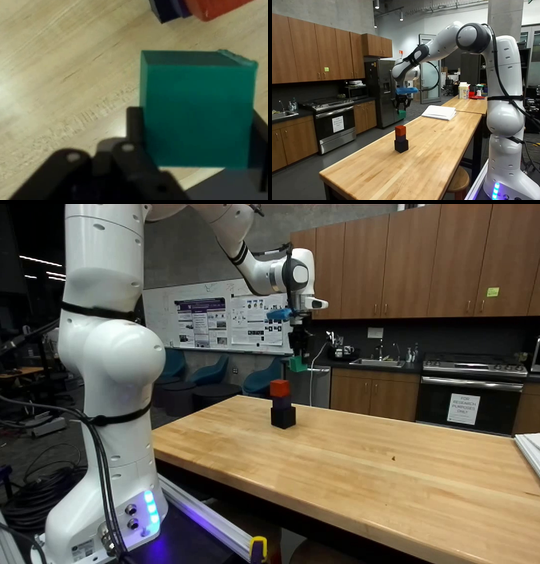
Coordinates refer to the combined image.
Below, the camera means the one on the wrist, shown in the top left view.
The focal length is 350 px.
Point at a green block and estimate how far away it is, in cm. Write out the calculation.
Pixel: (197, 105)
Edge pixels: (140, 106), (253, 110)
Apparent size = sqrt((253 - 140)^2 + (110 - 106)^2) = 113 px
Physical size ≈ 4.6 cm
Distance from the camera = focal length * physical size / apparent size = 350 * 4.6 / 113 = 14.2 cm
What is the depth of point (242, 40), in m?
0.394
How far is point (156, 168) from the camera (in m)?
0.108
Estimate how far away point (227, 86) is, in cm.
14.1
